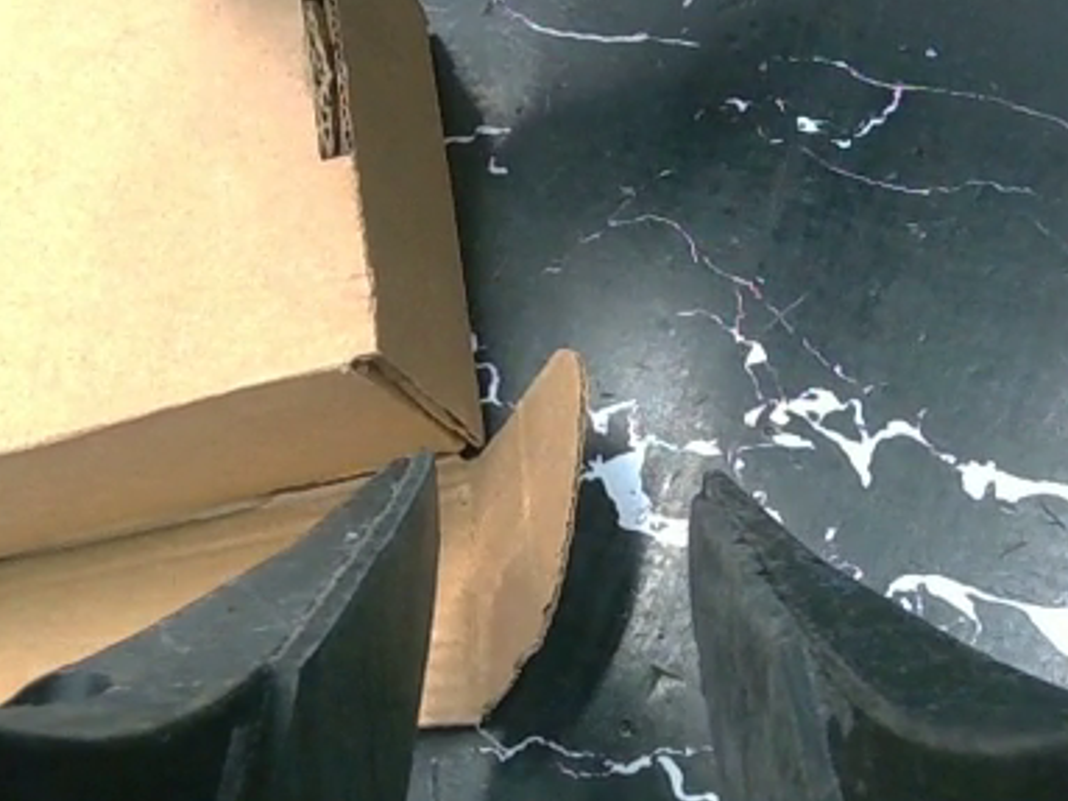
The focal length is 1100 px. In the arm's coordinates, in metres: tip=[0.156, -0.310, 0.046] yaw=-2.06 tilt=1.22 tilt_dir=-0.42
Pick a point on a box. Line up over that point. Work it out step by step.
Box: pixel (79, 255)
Spot straight below the gripper: (567, 508)
Gap right in the image ≈ -0.068 m
Gap up in the image ≈ 0.033 m
Image right, in the arm's axes = (cos(yaw), sin(yaw)) = (cos(-2.06), sin(-2.06)) = (-0.470, -0.883)
Image up, in the arm's axes = (-sin(yaw), cos(yaw)) = (0.883, -0.470)
Move = gap right * image right + gap up * image up = -0.068 * (-0.470, -0.883) + 0.033 * (0.883, -0.470) = (0.061, 0.045) m
Goal = tip + move = (0.156, -0.310) + (0.061, 0.045) = (0.217, -0.265) m
Length of the move = sqrt(0.061^2 + 0.045^2) = 0.076 m
Lined up to begin with (within 0.02 m)? 0.076 >= 0.02, so no
